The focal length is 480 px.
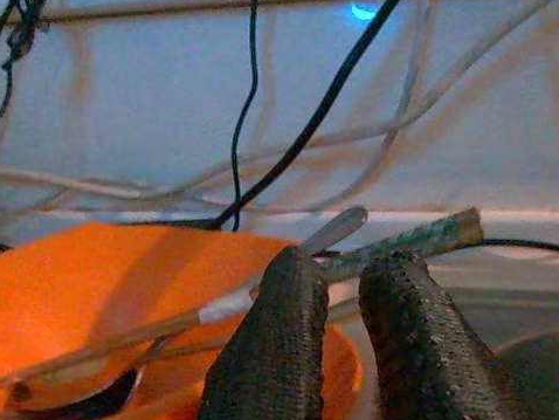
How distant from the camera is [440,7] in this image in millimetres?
304

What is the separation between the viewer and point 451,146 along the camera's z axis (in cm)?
33.8

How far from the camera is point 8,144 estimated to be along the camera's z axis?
42.9 centimetres

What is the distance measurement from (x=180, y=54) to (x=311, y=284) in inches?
12.26

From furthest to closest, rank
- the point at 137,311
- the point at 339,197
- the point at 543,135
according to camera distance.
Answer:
the point at 339,197, the point at 543,135, the point at 137,311

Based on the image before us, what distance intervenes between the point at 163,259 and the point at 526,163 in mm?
261

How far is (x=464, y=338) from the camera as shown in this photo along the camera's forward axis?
0.068 metres

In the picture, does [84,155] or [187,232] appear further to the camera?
[84,155]

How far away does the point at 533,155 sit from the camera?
0.325 metres

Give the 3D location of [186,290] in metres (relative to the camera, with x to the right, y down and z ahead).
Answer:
(-0.052, 0.046, 0.268)

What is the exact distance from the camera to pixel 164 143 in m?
0.388

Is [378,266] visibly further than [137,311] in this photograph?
No

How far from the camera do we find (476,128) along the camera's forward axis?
0.328 meters

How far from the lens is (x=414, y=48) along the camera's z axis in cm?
31.5

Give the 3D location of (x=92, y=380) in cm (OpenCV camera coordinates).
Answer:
(-8.2, 7.5, 20.8)

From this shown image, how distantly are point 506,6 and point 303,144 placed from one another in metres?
0.157

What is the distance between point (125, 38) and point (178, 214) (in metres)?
0.140

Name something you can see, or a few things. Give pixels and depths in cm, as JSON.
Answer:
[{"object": "spoon", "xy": [91, 384], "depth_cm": 20.7}]
